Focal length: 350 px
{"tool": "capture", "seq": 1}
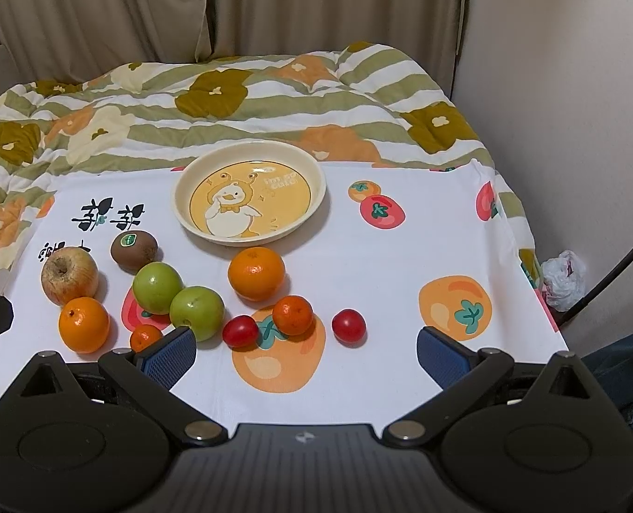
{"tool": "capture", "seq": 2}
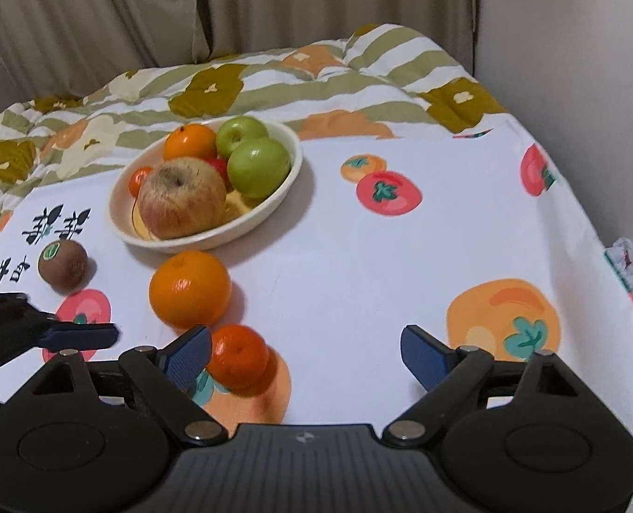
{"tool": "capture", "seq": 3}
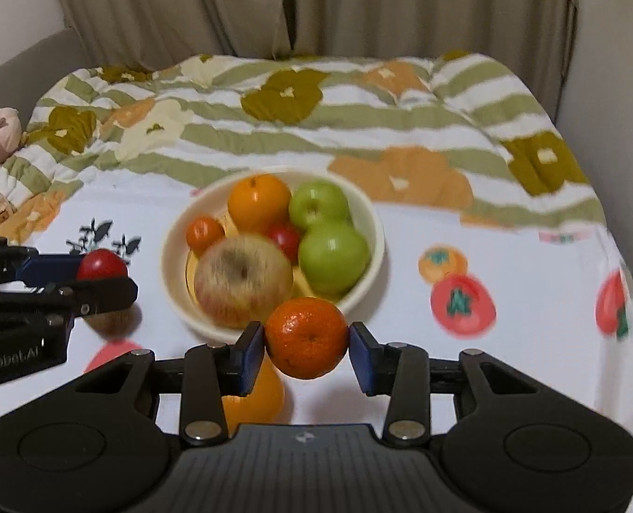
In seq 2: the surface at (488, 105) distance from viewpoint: 68 cm.
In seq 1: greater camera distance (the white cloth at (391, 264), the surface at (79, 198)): The surface at (79, 198).
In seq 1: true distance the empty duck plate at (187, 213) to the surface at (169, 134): 60 cm.
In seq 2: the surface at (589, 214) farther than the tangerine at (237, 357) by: 49 cm.
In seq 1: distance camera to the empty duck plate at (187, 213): 43 cm.
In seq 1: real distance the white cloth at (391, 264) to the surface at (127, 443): 37 cm.
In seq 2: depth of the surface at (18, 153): 85 cm.
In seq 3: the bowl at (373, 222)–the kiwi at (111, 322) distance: 25 cm.
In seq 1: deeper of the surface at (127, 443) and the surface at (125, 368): The surface at (125, 368).
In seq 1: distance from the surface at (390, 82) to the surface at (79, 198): 98 cm.
